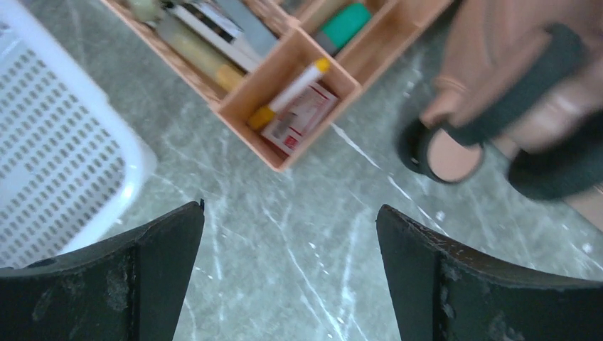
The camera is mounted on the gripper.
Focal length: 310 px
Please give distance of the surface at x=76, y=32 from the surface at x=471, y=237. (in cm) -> 44.8 centimeters.
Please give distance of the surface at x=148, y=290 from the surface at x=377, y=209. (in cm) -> 24.0 centimeters.
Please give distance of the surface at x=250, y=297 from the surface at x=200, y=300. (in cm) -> 5.3 centimeters.
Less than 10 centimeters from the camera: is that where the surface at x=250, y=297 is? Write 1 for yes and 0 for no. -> 0
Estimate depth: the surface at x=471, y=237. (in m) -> 0.299 meters.
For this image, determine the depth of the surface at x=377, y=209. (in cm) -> 30.3 centimeters.
